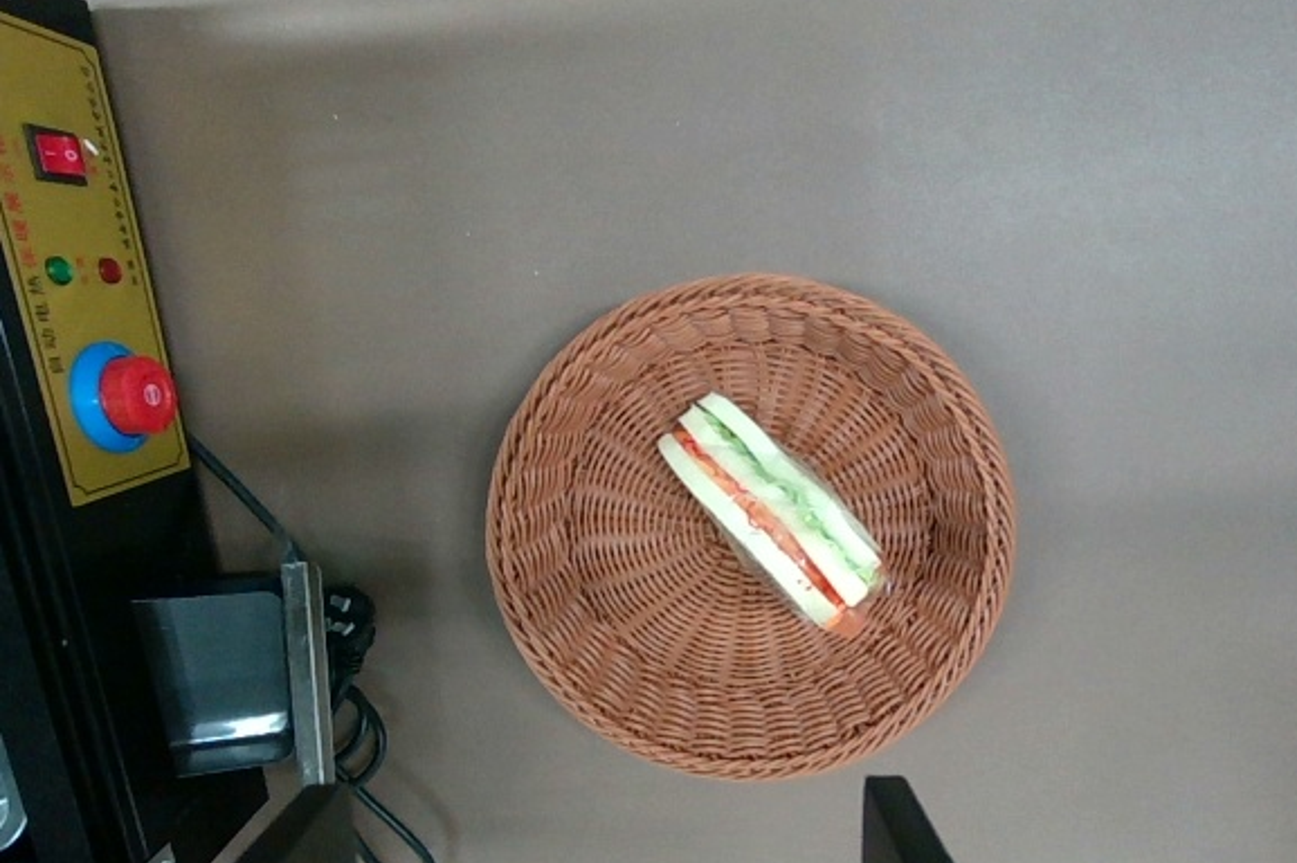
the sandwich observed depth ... 43.8 centimeters
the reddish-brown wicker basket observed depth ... 53.7 centimeters
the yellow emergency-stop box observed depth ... 43.9 centimeters
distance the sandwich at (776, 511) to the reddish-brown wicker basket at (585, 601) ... 16.0 centimeters
